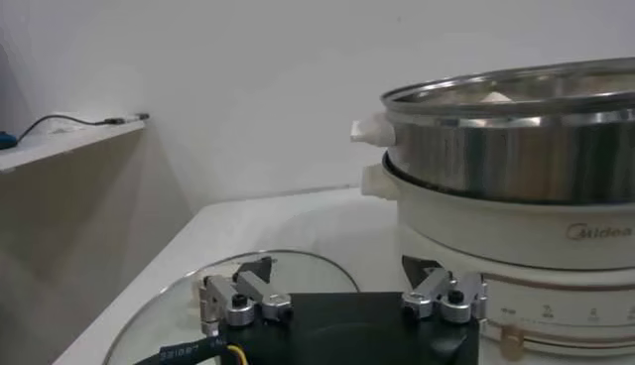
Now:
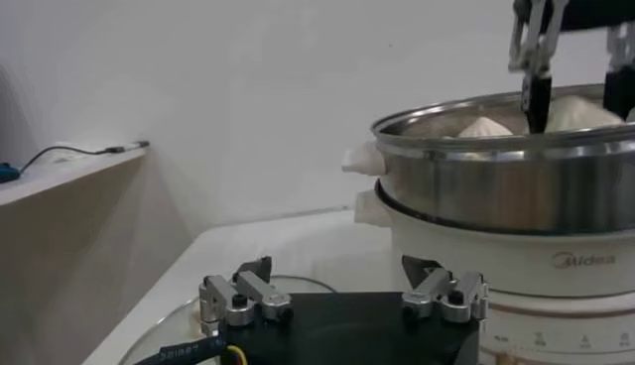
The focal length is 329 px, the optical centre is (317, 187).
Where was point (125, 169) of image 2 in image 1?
[124, 140]
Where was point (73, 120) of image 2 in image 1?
[71, 90]
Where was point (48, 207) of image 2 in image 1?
[46, 179]
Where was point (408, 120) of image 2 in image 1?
[418, 94]
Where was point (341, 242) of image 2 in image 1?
[344, 219]
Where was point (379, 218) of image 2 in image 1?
[387, 191]
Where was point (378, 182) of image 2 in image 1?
[386, 155]
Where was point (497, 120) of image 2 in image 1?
[508, 95]
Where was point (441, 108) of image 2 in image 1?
[452, 83]
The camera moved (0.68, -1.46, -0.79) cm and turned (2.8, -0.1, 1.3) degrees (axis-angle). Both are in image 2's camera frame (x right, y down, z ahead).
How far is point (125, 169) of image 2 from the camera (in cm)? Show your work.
In image 1: (124, 140)
Lens distortion: small
With the camera's turn undone = (124, 140) rotated by (-2.8, 0.1, -1.3) degrees = (125, 161)
Disparity in y = 161 - 169 = -8 px, too small to triangulate
Depth ≈ 76.9 cm
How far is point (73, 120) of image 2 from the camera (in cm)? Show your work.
In image 1: (71, 90)
Lens distortion: small
With the camera's turn undone = (71, 90) rotated by (-2.8, 0.1, -1.3) degrees = (73, 113)
Disparity in y = 113 - 120 = -7 px, too small to triangulate
Depth ≈ 74.4 cm
